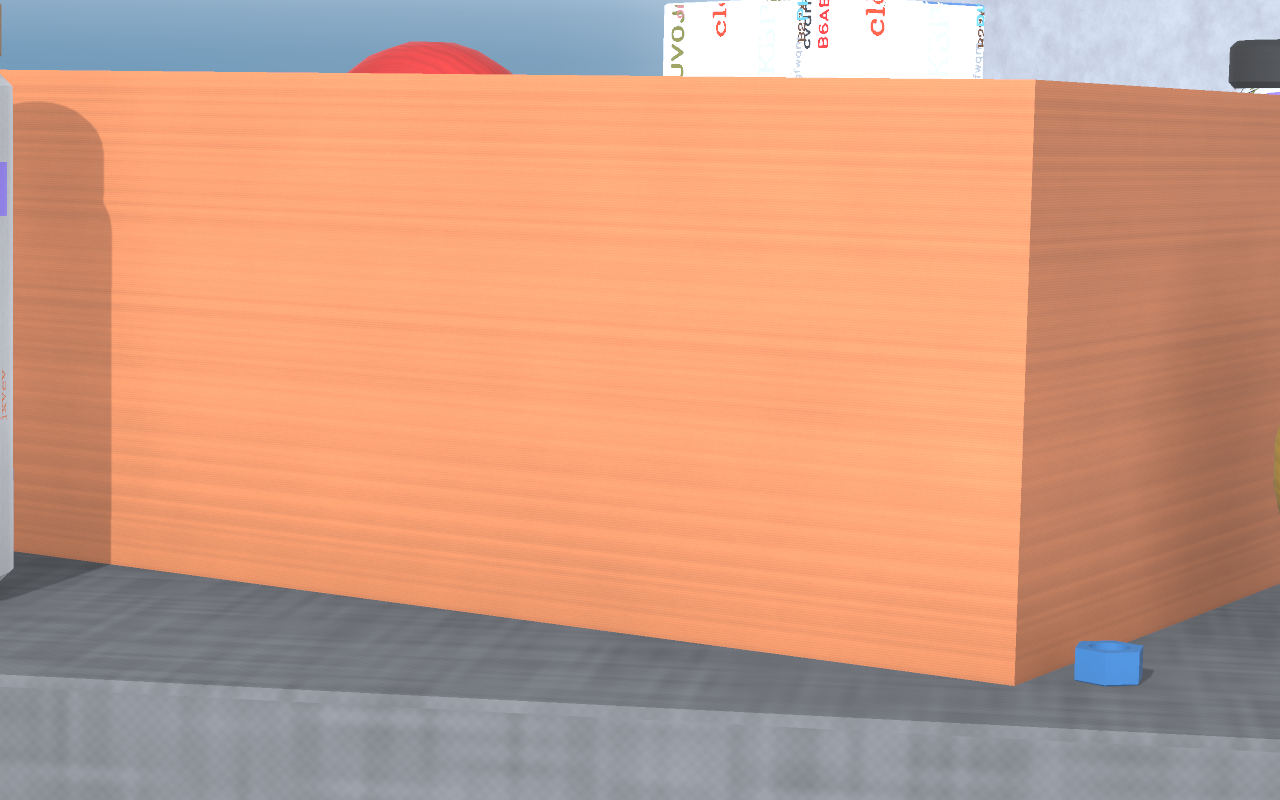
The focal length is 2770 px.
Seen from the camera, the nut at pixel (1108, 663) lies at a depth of 552 millimetres.
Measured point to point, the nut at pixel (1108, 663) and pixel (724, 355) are 102 millimetres apart.
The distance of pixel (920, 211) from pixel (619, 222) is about 71 millimetres.
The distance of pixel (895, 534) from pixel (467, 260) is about 119 millimetres.
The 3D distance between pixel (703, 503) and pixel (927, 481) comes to 53 millimetres.
